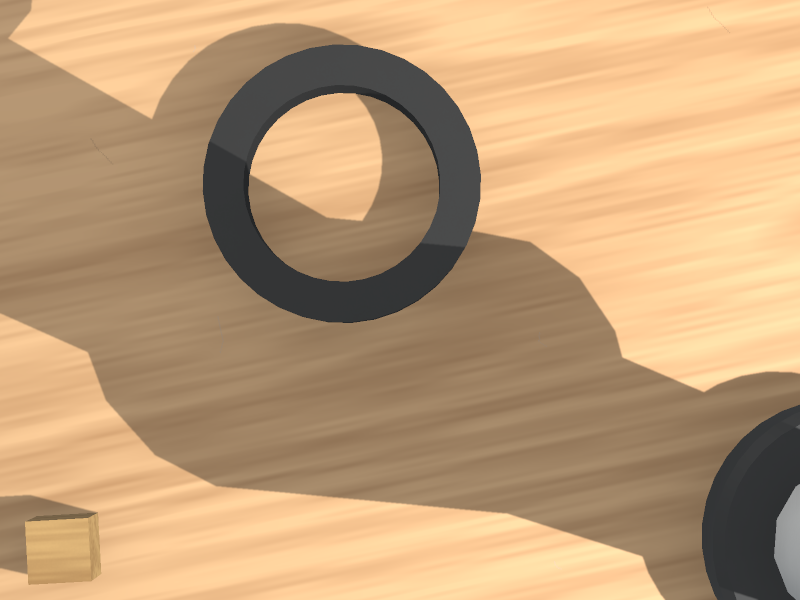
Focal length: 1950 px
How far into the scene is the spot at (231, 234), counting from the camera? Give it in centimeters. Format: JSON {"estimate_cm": 75.0}
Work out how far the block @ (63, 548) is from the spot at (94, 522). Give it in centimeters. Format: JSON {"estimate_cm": 1.9}
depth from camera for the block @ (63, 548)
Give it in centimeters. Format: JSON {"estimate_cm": 74.7}
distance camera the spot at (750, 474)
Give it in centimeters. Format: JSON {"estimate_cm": 73.6}
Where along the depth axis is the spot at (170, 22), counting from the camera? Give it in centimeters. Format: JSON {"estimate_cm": 77.6}
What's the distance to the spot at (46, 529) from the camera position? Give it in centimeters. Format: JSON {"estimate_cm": 74.7}
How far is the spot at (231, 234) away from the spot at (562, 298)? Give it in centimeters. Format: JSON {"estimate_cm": 13.4}
